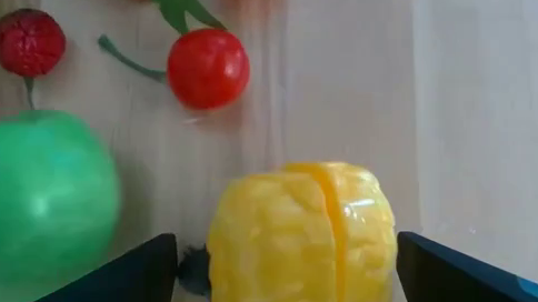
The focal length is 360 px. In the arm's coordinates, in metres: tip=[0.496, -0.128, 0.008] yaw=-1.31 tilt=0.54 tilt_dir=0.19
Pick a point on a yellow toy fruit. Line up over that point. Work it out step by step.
Yellow toy fruit: pixel (302, 239)
Going straight down, the gripper lands at: (290, 248)
Error right in the image ≈ 0.000 m
Error up in the image ≈ 0.002 m
Image right, in the arm's axes = (cos(yaw), sin(yaw)) = (cos(-1.31), sin(-1.31)) = (0.258, -0.966)
Image up, in the arm's axes = (-sin(yaw), cos(yaw)) = (0.966, 0.258)
Move = error right × image right + error up × image up = 0.000 × (0.258, -0.966) + 0.002 × (0.966, 0.258) = (0.002, 0.001) m
Target = tip + move = (0.496, -0.128) + (0.002, 0.001) = (0.498, -0.127) m
Length of the move = √(0.002² + 0.001²) = 0.002 m
Lined up before moving (within 0.02 m)? 0.002 < 0.02, so yes
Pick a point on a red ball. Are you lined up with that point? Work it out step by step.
Red ball: pixel (31, 41)
Going straight down, the gripper lands at: (290, 248)
Error right in the image ≈ -0.081 m
Error up in the image ≈ 0.063 m
Image right, in the arm's axes = (cos(yaw), sin(yaw)) = (cos(-1.31), sin(-1.31)) = (0.258, -0.966)
Image up, in the arm's axes = (-sin(yaw), cos(yaw)) = (0.966, 0.258)
Move = error right × image right + error up × image up = -0.081 × (0.258, -0.966) + 0.063 × (0.966, 0.258) = (0.040, 0.095) m
Target = tip + move = (0.496, -0.128) + (0.040, 0.095) = (0.536, -0.033) m
Length of the move = √(0.040² + 0.095²) = 0.103 m
Lined up (within 0.02 m)? 0.103 ≥ 0.02, so no
